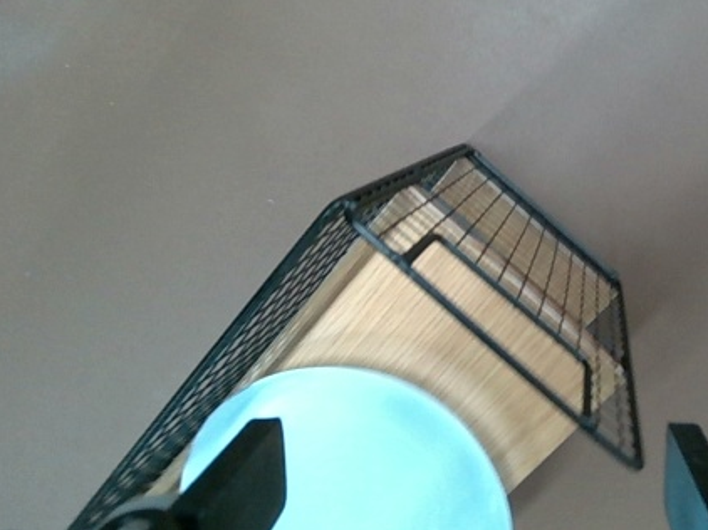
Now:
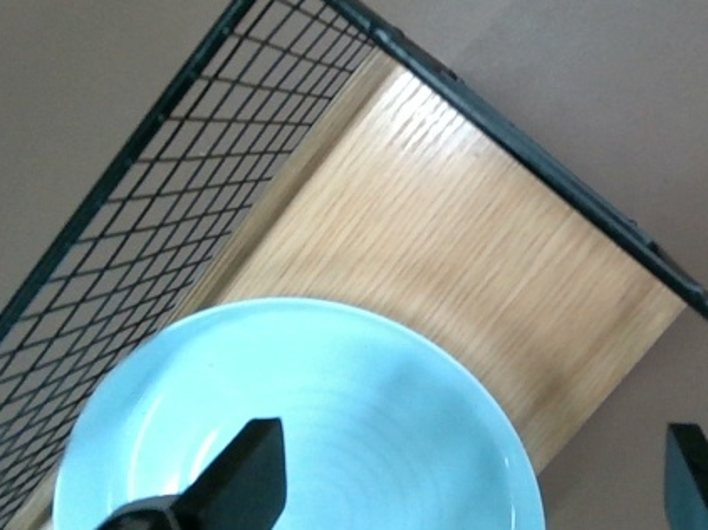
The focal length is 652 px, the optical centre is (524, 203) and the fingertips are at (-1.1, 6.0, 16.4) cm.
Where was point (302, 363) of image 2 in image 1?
[342, 412]
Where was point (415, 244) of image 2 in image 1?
[427, 328]
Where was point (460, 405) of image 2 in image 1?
[455, 443]
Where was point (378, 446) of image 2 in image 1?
[392, 470]
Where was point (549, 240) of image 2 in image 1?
[520, 335]
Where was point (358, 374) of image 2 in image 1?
[382, 419]
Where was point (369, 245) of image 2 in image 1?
[396, 326]
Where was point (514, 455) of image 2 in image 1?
[491, 478]
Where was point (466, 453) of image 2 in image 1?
[457, 475]
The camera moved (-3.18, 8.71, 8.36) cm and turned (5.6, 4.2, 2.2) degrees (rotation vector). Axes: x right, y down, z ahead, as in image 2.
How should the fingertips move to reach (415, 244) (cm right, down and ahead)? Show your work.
In image 1: (427, 328)
Lens distortion: small
With the camera's turn undone = (427, 328) rotated by (-5.6, -4.2, -2.2) degrees = (381, 403)
Parallax in y = 403 − 244 = 159 px
Pixels from centre = 403 − 203 = 200 px
Depth = (focal length × move down − pixels from centre × move ahead) ÷ parallax = (652 × 8.71 − 200 × 8.36) ÷ 159 = (5678.92 − 1672) ÷ 159 = 4006.92 ÷ 159 = 25.2 cm
Right of the camera = (x − centre x) × depth ÷ focal length = (415 − 524) × 25.2 ÷ 652 = -4.2 cm
Down from the camera = (y − centre y) × depth ÷ focal length = (244 − 203) × 25.2 ÷ 652 = 1.6 cm
Offset = (right, down, depth) − fingertips = (-4.2, 1.6, 25.2) − (-1.1, 6.0, 16.4) = (-3.1, -4.4, 8.8) cm
Between the fingers? no
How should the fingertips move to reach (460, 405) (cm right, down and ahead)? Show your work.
In image 1: (455, 443)
Lens distortion: small
With the camera's turn undone = (455, 443) rotated by (-5.6, -4.2, -2.2) degrees = (413, 525)
Parallax in y = 525 − 405 = 120 px
Pixels from centre = 525 − 203 = 322 px
Depth = (focal length × move down − pixels from centre × move ahead) ÷ parallax = (652 × 8.71 − 322 × 8.36) ÷ 120 = (5678.92 − 2691.92) ÷ 120 = 2987 ÷ 120 = 24.9 cm
Right of the camera = (x − centre x) × depth ÷ focal length = (460 − 524) × 24.9 ÷ 652 = -2.4 cm
Down from the camera = (y − centre y) × depth ÷ focal length = (405 − 203) × 24.9 ÷ 652 = 7.7 cm
Offset = (right, down, depth) − fingertips = (-2.4, 7.7, 24.9) − (-1.1, 6.0, 16.4) = (-1.3, 1.7, 8.5) cm
Between the fingers? no
